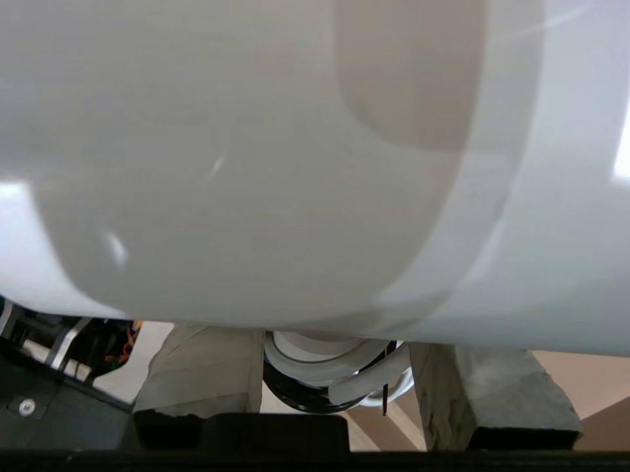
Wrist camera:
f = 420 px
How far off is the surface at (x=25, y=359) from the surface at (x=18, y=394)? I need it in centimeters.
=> 2.8 cm
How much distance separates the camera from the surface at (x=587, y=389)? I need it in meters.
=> 0.589 m
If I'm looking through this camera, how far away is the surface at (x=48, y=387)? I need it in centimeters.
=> 33.4 cm
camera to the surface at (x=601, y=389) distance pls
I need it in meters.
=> 0.588 m
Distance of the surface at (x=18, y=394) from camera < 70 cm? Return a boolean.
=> True
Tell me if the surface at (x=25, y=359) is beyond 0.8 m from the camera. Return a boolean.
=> False
